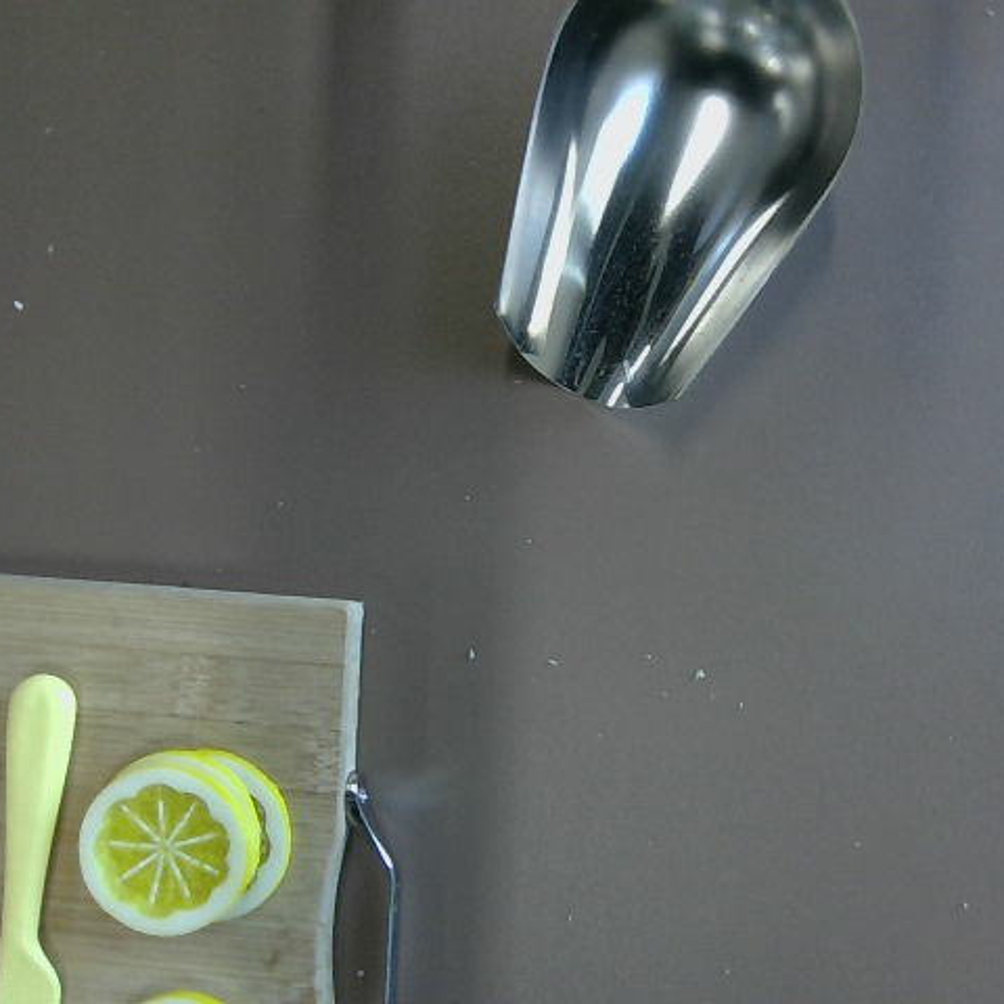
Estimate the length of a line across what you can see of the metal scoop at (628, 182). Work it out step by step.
Actual size ≈ 9.1 cm
Endpoints: (526, 162), (807, 219)
Size in the image = √((807 − 526)² + (219 − 162)²) = 287 px
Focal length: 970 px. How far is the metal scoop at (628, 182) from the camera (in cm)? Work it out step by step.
Distance = focal length × actual size ÷ size in the image = 970 × 9.1 ÷ 287 = 30.8 cm
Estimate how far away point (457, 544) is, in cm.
34.6
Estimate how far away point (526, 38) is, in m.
0.341
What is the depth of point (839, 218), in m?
0.336
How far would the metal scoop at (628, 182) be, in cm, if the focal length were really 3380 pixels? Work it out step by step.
Distance = focal length × actual size ÷ size in the image = 3380 × 9.1 ÷ 287 = 107.2 cm
